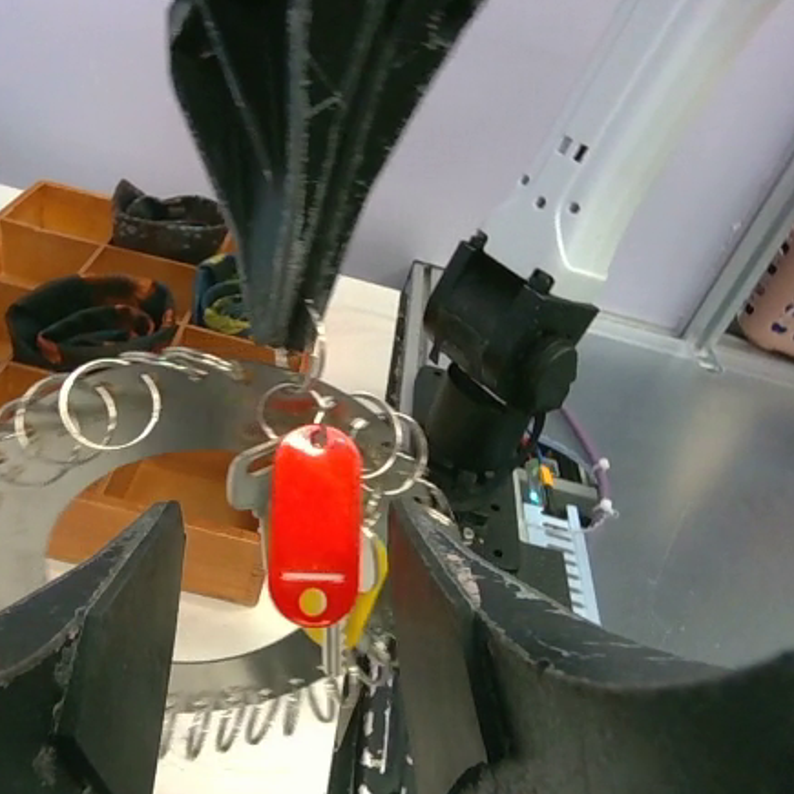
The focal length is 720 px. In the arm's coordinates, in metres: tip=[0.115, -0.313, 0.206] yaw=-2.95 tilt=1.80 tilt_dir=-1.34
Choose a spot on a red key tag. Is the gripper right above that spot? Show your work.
Red key tag: at (313, 541)
Where the gripper would land: (266, 583)
Offset right in the image ≈ 0.010 m
Offset up in the image ≈ 0.007 m
Image right, in the arm's axes = (cos(yaw), sin(yaw)) = (cos(-2.95), sin(-2.95)) = (-0.982, -0.190)
Image up, in the arm's axes = (-sin(yaw), cos(yaw)) = (0.190, -0.982)
Move = offset right × image right + offset up × image up = 0.010 × (-0.982, -0.190) + 0.007 × (0.190, -0.982) = (-0.008, -0.009) m
New position = tip + move = (0.115, -0.313) + (-0.008, -0.009) = (0.107, -0.322) m
Length of the move = √((-0.008)² + (-0.009)²) = 0.012 m
Lined up (within 0.02 m)? 0.012 < 0.02, so yes
